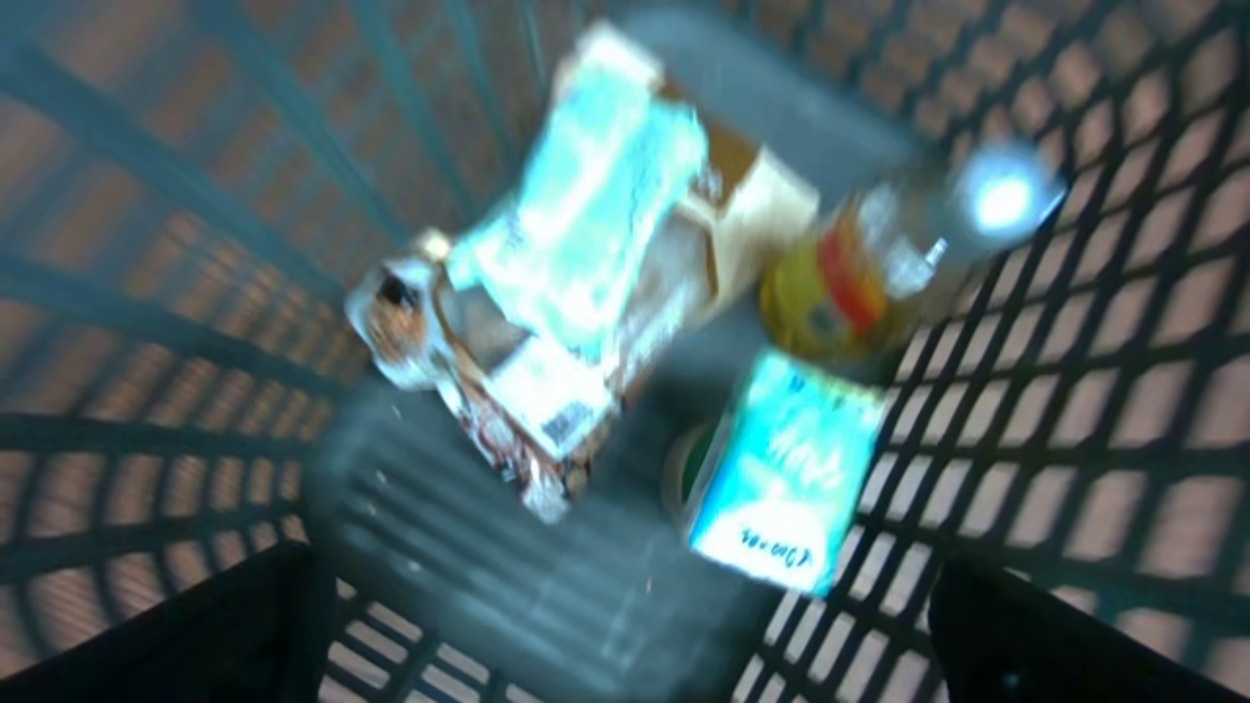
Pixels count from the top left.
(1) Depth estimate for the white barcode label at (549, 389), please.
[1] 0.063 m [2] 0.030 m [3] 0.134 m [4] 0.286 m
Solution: [4] 0.286 m
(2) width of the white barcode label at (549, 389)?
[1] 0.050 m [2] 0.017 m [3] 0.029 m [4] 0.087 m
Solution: [1] 0.050 m
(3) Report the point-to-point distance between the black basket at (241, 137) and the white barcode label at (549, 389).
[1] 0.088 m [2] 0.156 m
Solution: [2] 0.156 m
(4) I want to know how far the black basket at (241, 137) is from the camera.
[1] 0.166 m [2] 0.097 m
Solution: [1] 0.166 m
